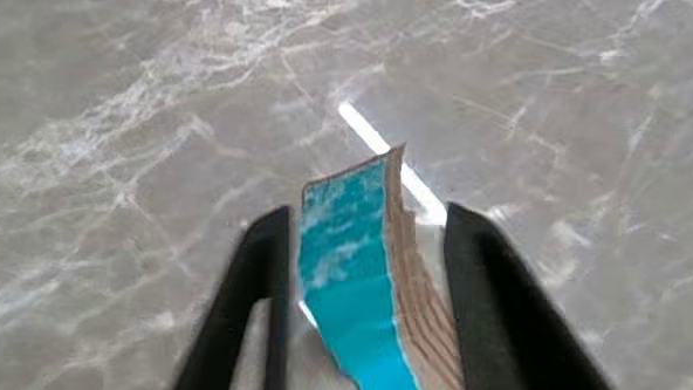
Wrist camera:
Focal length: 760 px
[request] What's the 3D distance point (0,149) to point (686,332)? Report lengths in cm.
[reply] Approximately 23.8 centimeters.
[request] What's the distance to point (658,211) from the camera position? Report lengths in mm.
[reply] About 281 millimeters.
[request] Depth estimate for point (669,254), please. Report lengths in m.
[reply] Somewhere near 0.271 meters.
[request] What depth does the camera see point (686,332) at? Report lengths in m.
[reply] I'd estimate 0.254 meters.
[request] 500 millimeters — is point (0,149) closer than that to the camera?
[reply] yep
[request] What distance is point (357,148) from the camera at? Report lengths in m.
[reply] 0.277 meters or so.
